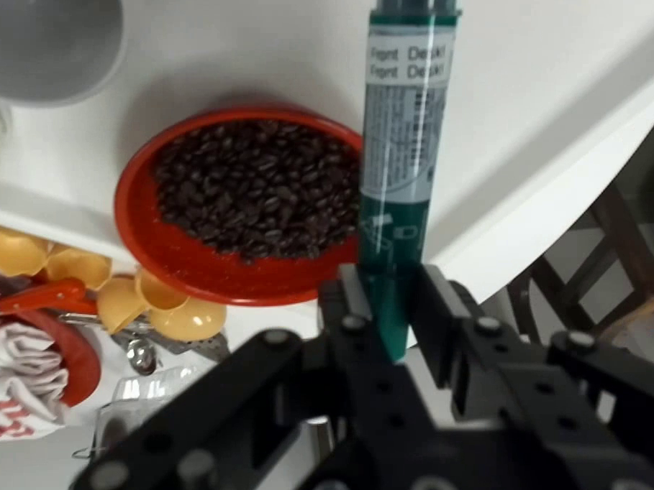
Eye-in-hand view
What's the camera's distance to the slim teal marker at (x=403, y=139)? about 0.138 metres
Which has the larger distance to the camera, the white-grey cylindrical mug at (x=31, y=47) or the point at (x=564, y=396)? the white-grey cylindrical mug at (x=31, y=47)
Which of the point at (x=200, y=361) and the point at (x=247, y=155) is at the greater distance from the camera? the point at (x=200, y=361)
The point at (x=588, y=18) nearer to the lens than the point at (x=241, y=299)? yes
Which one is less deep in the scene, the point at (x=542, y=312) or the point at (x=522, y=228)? the point at (x=522, y=228)
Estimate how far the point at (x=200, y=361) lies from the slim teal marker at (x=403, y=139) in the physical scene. about 0.412 metres
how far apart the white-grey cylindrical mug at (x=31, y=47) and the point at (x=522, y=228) about 0.343 metres
